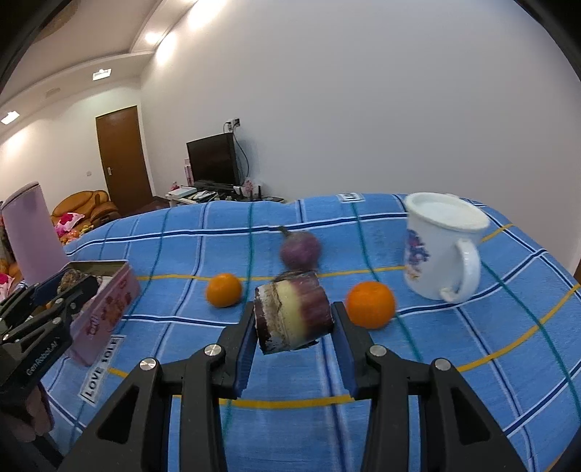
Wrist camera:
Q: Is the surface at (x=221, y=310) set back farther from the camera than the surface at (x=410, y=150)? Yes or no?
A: no
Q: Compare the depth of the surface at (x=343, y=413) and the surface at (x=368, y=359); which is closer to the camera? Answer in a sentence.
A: The surface at (x=368, y=359) is in front.
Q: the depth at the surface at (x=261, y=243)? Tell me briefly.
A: About 312 millimeters from the camera.
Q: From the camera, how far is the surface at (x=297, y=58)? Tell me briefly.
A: 1014 millimeters, roughly.
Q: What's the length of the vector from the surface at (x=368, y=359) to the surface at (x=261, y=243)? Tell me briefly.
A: Just about 256 millimeters.
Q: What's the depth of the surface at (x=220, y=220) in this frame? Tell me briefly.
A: 329 millimeters from the camera.
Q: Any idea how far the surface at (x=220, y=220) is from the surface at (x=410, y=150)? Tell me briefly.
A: 1022 millimeters or so.
